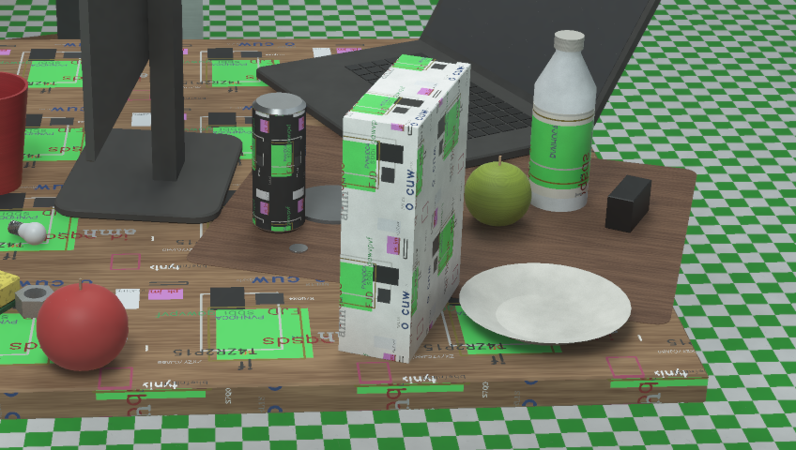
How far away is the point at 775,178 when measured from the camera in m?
3.592

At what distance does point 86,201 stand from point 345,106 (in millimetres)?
379

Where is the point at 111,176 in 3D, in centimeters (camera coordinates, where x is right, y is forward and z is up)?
(-30.1, 187.1, 5.1)

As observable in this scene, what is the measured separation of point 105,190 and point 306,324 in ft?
1.109

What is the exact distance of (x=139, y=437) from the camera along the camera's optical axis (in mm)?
2641

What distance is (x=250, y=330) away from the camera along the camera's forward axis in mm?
1600

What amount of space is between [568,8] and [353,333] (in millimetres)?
683

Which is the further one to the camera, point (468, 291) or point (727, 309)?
point (727, 309)

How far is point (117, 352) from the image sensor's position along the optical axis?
151.3cm

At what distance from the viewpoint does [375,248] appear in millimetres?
1516

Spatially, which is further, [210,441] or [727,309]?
[727,309]

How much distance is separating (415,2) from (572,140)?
2.768 m

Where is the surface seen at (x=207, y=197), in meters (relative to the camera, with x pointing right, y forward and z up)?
(-0.196, 1.832, 0.028)

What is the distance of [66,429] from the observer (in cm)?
265.3

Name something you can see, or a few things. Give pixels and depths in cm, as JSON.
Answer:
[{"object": "nut", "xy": [31, 299], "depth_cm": 160.4}, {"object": "can", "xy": [279, 162], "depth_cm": 174.4}]

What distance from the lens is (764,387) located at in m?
2.833

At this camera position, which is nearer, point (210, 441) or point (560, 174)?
point (560, 174)

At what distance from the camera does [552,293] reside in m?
1.672
